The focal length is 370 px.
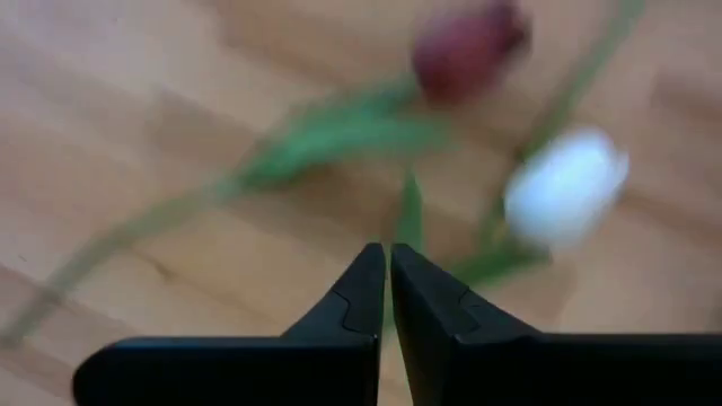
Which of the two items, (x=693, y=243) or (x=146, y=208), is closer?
(x=693, y=243)

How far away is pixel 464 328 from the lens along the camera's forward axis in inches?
2.37

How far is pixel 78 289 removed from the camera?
214 millimetres

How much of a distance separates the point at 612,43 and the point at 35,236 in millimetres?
308

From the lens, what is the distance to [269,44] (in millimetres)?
167

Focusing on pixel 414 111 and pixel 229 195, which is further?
pixel 229 195

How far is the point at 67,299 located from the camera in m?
0.217

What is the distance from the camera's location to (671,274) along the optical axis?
160 mm

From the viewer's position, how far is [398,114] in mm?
164

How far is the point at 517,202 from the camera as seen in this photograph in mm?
157

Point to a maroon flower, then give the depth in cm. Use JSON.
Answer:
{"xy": [467, 51], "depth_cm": 15.1}

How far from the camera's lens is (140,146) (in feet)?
0.616

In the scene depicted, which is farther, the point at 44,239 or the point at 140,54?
the point at 44,239

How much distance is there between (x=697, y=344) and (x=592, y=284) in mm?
152

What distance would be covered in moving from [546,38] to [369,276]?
0.429ft

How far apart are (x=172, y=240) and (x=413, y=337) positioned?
162 millimetres

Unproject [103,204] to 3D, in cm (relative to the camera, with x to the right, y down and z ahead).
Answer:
(-14.0, 0.3, 19.9)

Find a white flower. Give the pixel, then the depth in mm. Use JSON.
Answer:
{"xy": [564, 185], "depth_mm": 146}

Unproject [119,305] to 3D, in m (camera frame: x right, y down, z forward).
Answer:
(-0.139, 0.062, 0.212)
